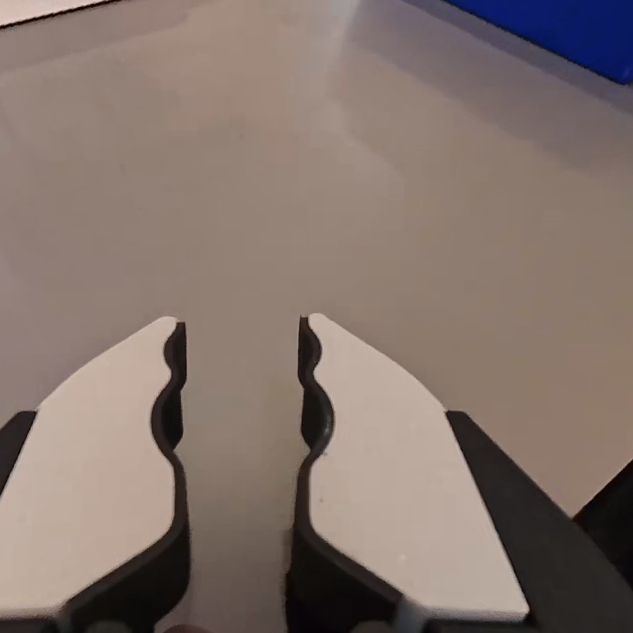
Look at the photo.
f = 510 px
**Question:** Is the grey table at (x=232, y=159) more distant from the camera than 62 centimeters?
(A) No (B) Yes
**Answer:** A

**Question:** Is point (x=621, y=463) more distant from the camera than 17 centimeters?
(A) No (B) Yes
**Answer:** B

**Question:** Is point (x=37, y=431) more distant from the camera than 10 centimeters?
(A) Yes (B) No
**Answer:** B

